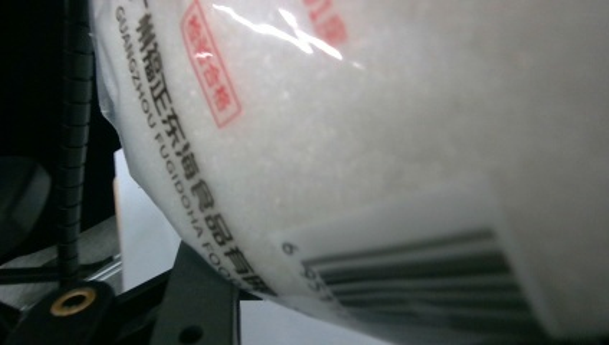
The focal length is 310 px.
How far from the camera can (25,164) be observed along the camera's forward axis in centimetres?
18.1

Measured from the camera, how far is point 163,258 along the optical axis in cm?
21.2

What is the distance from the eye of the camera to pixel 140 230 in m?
0.238

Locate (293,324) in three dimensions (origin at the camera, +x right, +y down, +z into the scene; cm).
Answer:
(-0.5, 7.6, 15.7)

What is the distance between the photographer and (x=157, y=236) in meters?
0.228

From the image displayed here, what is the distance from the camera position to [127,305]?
71mm

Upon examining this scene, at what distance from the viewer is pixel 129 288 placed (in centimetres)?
20.3

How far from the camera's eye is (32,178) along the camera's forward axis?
176 mm

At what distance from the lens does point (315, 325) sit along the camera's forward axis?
0.502 ft

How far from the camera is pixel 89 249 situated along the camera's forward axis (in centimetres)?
121.3
